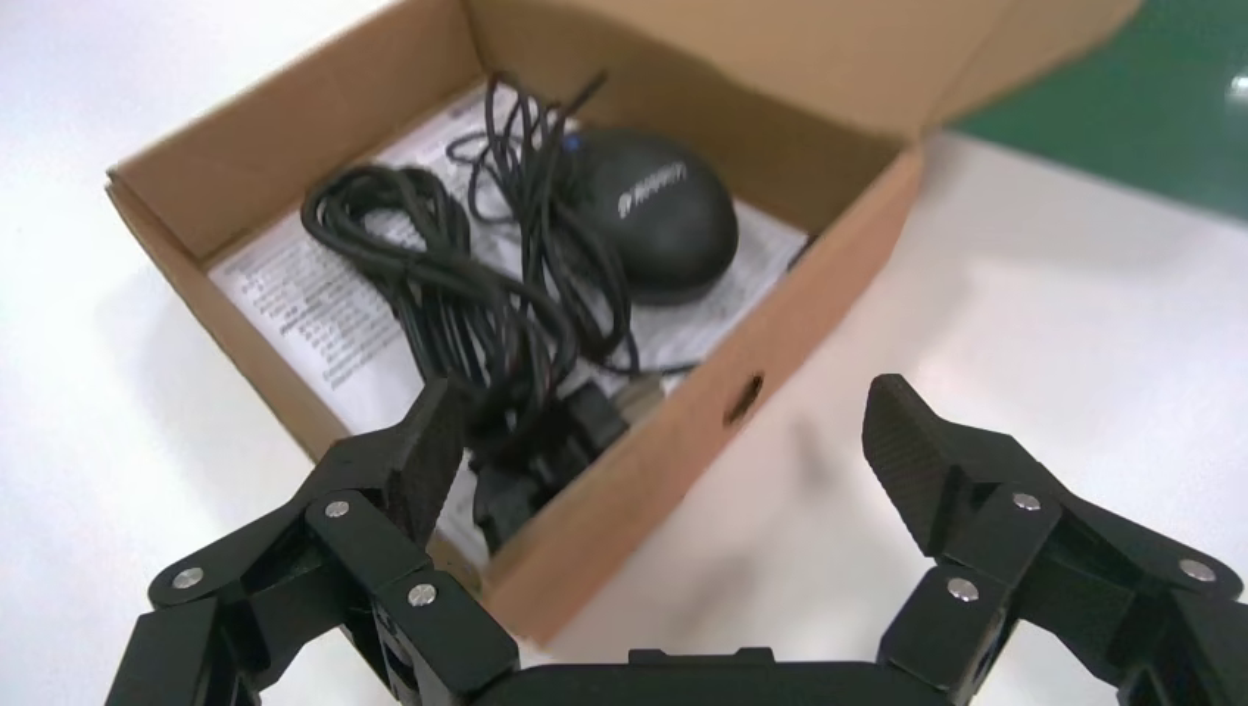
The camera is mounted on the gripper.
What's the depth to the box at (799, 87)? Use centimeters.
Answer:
22 centimeters
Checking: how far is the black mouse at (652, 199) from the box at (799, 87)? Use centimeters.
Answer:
6 centimeters
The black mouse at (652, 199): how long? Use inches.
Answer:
3 inches
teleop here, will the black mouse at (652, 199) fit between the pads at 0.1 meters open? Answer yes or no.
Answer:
Yes
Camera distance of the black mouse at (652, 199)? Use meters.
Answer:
0.22 meters
